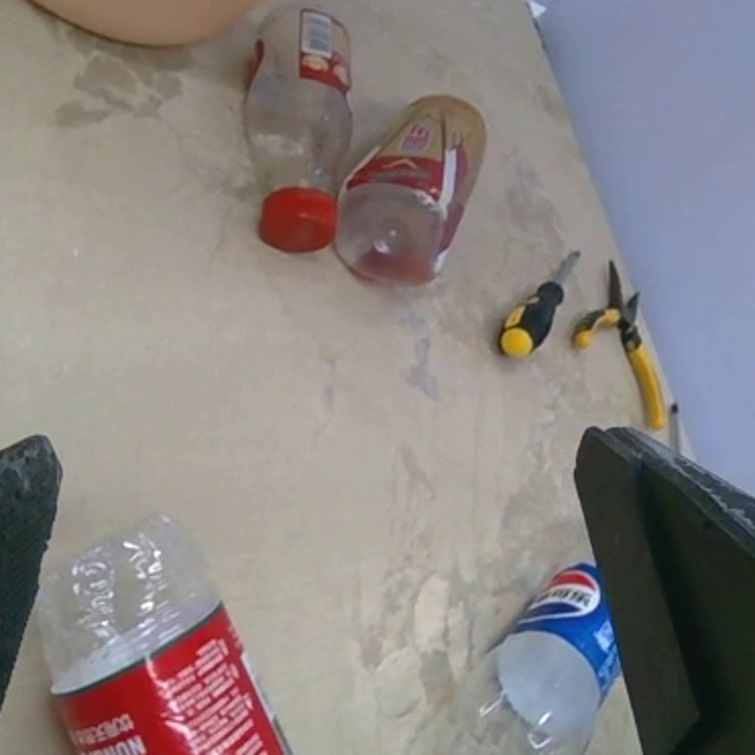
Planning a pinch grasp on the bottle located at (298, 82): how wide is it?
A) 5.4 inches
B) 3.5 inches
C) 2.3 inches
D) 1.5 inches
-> C
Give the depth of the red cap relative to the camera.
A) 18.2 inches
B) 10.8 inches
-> A
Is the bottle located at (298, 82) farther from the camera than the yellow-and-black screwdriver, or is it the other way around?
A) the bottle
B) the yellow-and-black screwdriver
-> B
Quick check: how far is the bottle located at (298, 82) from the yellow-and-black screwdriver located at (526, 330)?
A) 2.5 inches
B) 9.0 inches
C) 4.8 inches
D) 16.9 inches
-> B
